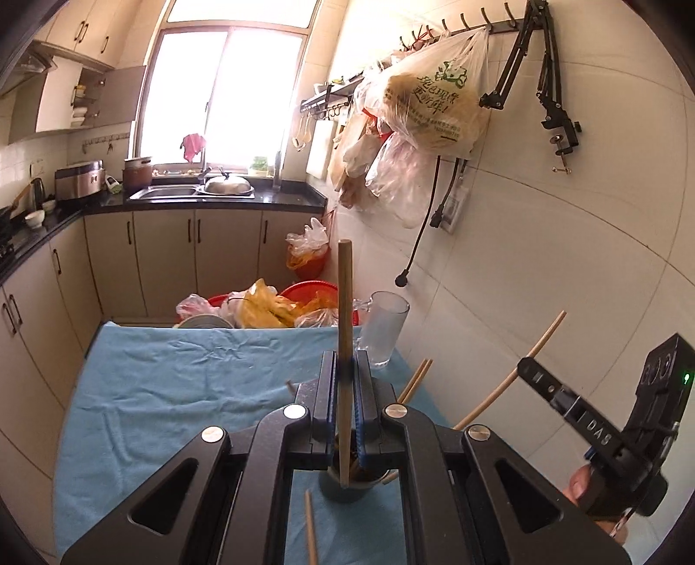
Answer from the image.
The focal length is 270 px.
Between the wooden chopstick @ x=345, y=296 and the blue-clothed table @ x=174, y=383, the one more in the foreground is the wooden chopstick.
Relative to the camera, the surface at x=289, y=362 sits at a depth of 520 millimeters.
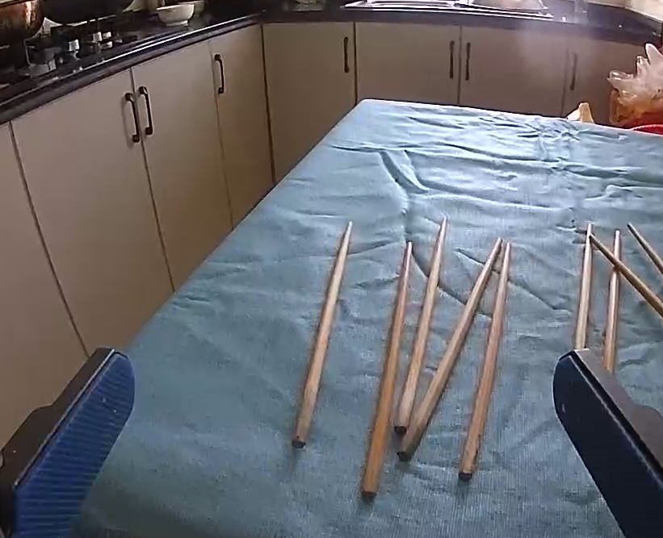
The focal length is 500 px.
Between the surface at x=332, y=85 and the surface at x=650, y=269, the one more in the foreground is the surface at x=650, y=269.
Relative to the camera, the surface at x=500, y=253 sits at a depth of 408 millimeters.
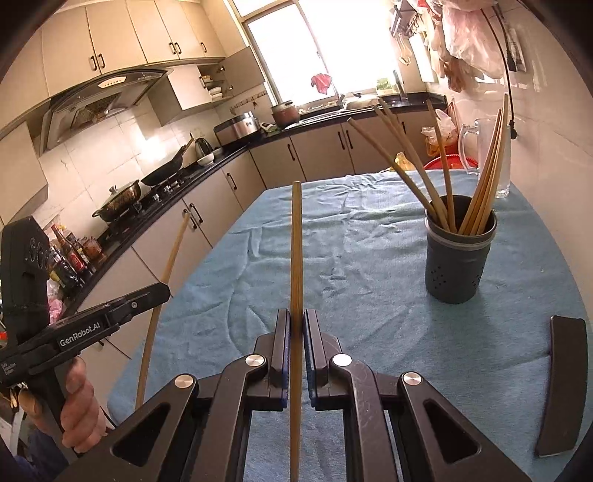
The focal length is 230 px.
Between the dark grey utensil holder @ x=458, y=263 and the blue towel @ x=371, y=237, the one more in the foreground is the dark grey utensil holder.
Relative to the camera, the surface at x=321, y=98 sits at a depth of 1666 millimeters.
